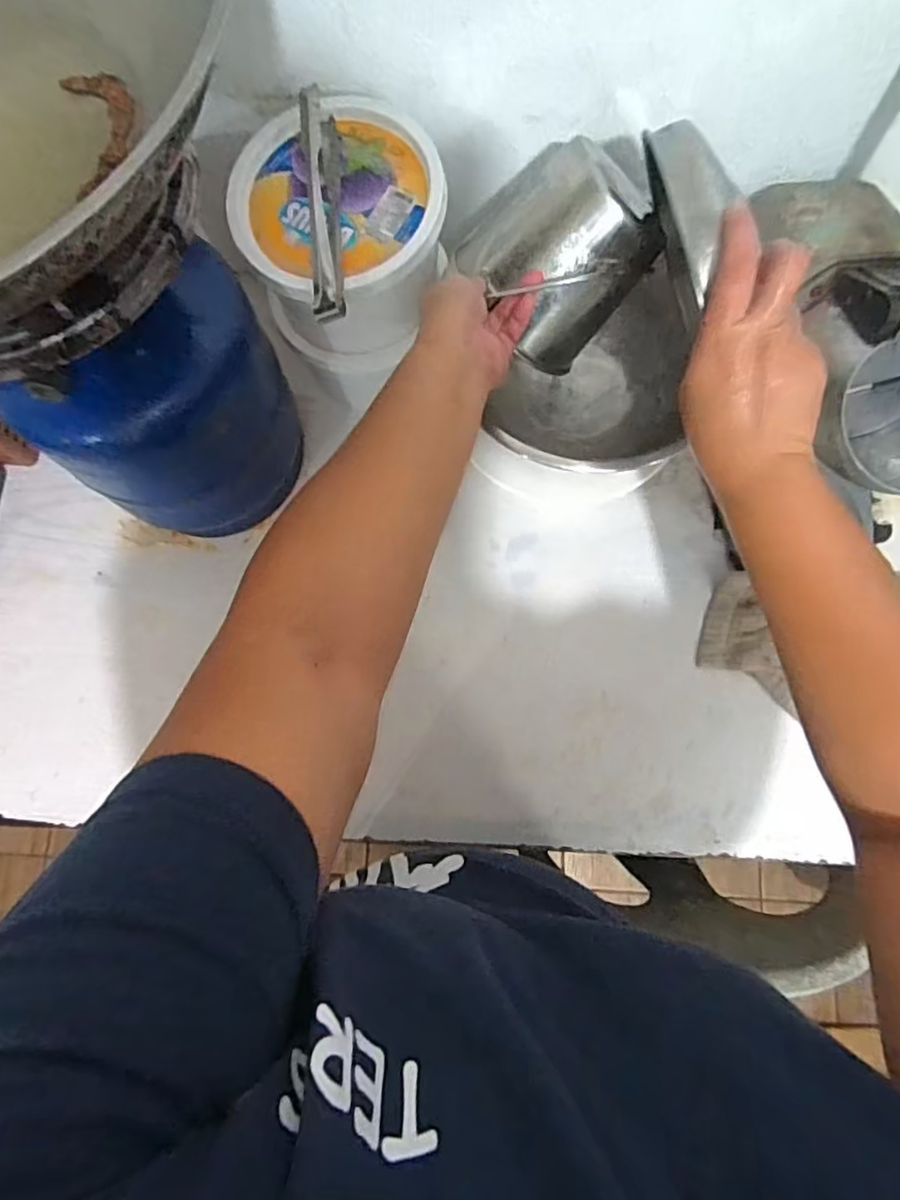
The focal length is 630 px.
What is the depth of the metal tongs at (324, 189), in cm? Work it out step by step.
Edges: (314, 85), (327, 322)
Real size ≈ 18.0 cm
Size in pixels = √((327 − 314)² + (322 − 85)²) = 237 px
Distance = focal length × real size / size in pixels = 630 × 18.0 / 237 = 47.8 cm
